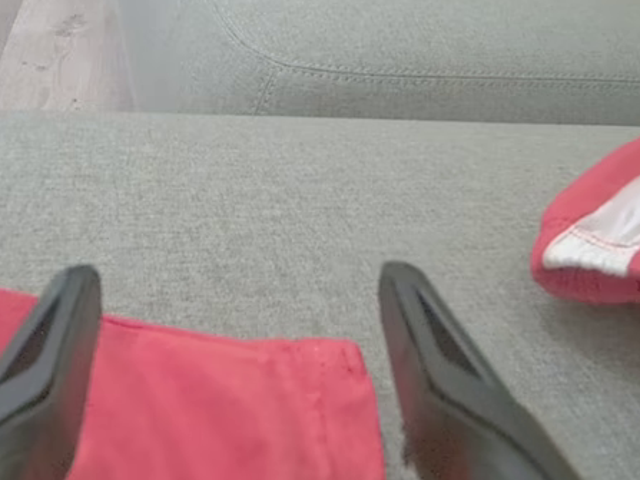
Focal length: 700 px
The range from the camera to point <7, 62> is 1174 mm.
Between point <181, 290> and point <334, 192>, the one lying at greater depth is point <334, 192>.
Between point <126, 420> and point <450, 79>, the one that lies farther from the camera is point <450, 79>.
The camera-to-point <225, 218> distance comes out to 231 mm.
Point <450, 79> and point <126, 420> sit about 443 mm from each other.
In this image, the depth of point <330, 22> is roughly 531 mm.
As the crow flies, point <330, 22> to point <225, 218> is 341 mm.
